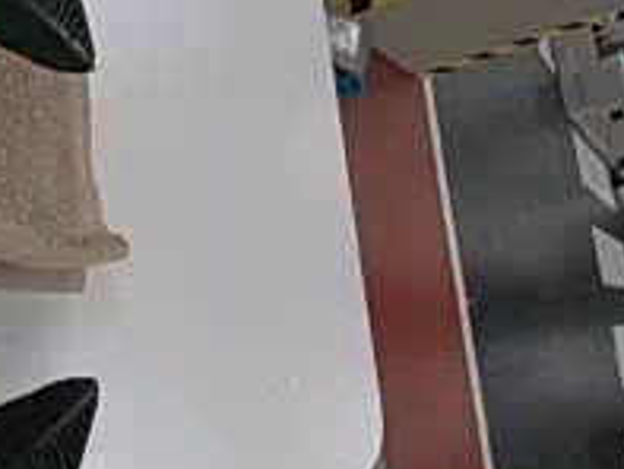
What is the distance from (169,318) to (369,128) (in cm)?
225.4

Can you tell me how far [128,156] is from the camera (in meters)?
0.325

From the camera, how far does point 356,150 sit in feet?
7.846

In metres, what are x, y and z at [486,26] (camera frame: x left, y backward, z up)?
(-0.664, -2.561, 0.790)

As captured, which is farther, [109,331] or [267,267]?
[267,267]

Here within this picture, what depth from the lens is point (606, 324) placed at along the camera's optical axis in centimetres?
575.7

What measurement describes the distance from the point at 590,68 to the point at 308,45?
6.752 metres

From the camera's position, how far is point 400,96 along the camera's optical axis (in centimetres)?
285.0

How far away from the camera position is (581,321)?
4977mm

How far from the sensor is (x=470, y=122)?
3622 millimetres

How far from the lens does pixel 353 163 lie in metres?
2.337

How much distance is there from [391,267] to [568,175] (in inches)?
149.70

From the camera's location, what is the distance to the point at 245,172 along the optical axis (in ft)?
1.298

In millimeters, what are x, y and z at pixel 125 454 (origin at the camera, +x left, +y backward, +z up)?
(76, -290, -91)

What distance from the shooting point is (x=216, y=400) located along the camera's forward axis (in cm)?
34.1

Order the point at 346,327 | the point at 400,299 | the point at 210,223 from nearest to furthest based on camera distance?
the point at 210,223
the point at 346,327
the point at 400,299

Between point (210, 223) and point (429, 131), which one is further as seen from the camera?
point (429, 131)

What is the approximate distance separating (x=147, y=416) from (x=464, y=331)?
274.1cm

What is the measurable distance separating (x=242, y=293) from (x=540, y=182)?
472.5cm

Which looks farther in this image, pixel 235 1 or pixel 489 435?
pixel 489 435

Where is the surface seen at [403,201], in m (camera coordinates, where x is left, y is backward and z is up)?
(-0.359, -2.651, 0.130)

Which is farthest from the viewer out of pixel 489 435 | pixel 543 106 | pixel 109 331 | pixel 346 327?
pixel 543 106

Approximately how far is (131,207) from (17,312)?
7.5 cm
